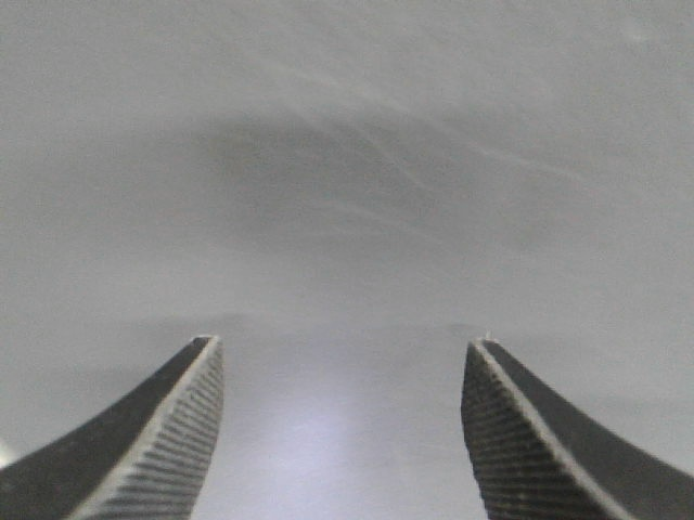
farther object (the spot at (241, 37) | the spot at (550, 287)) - The spot at (550, 287).
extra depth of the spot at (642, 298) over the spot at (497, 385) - 4.3 cm.
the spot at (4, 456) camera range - 19.5 cm.
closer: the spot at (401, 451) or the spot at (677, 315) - The spot at (677, 315).
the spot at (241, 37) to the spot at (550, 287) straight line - 9.7 cm.
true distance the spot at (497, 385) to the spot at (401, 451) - 9.5 cm.
